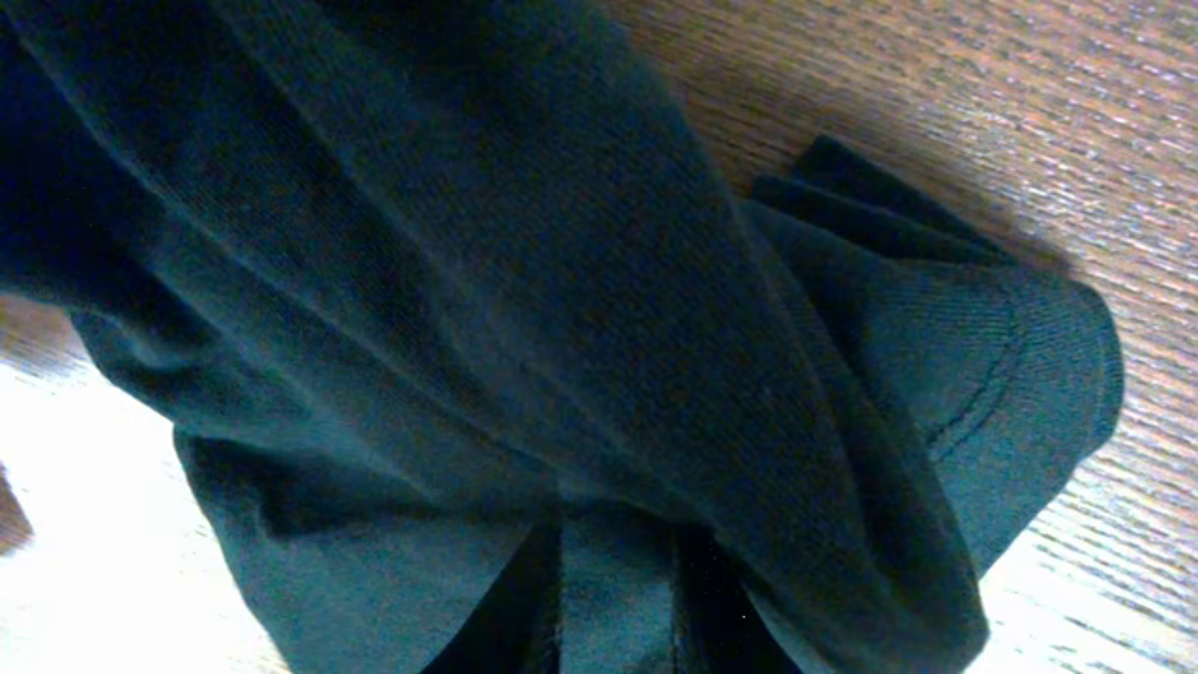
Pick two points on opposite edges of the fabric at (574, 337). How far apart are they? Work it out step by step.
Actual span ≈ 17.7 cm
Endpoints: (83, 337), (1116, 337)
Span in the image = 1116 − 83 = 1033 px
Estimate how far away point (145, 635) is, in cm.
14.8
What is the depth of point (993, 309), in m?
0.081
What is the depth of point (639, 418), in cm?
7.3
